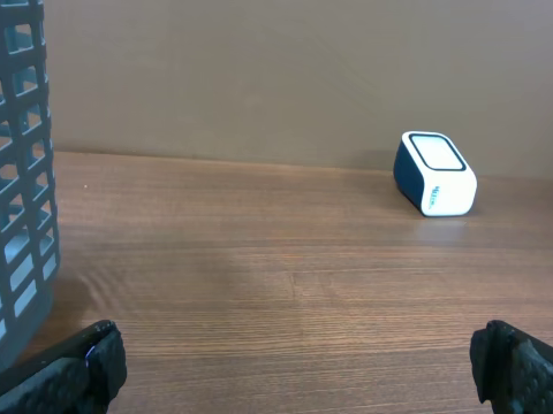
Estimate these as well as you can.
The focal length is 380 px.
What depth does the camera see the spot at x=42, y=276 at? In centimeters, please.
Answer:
Somewhere near 28.4 centimeters.
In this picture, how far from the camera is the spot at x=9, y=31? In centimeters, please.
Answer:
Estimated at 21.2 centimeters.
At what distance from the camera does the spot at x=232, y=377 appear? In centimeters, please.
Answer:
I'd estimate 28.1 centimeters.
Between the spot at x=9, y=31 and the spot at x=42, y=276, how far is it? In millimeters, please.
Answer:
Straight line: 165 millimeters.
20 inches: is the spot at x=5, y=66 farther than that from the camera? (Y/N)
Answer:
N
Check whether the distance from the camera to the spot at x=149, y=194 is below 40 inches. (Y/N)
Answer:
Y
